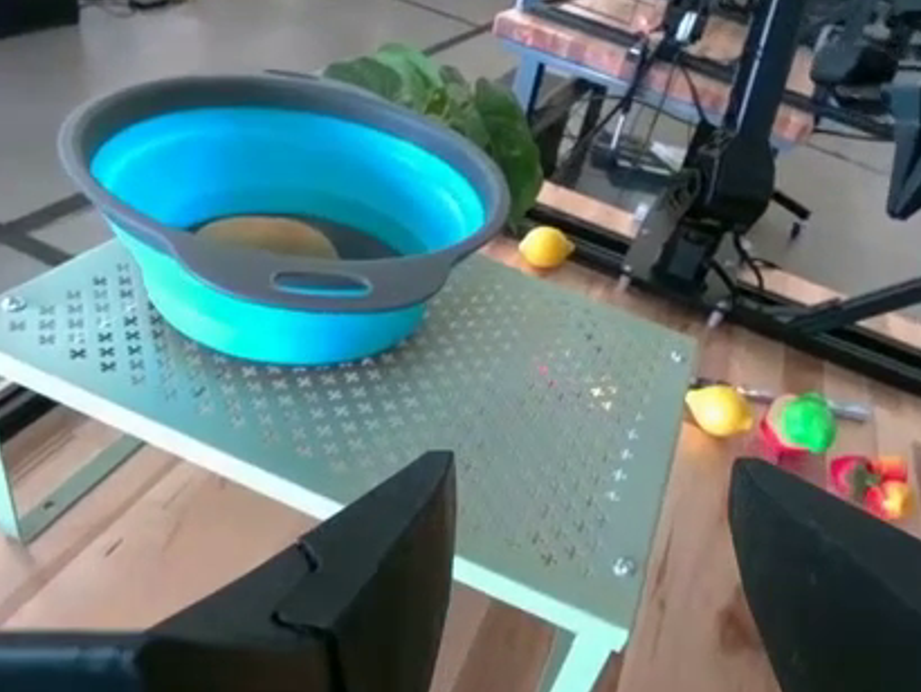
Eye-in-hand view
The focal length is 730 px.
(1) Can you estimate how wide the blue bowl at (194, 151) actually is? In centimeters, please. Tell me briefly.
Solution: The blue bowl at (194, 151) is approximately 16 centimeters in width.
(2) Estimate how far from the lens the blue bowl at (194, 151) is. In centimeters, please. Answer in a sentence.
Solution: The z-distance from the camera to the blue bowl at (194, 151) is 39 centimeters.
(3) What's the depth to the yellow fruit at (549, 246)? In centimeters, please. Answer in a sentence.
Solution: The range from the camera to the yellow fruit at (549, 246) is 76 centimeters.
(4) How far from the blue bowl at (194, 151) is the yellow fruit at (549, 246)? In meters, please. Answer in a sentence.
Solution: The straight-line distance between the yellow fruit at (549, 246) and the blue bowl at (194, 151) is 0.43 meters.
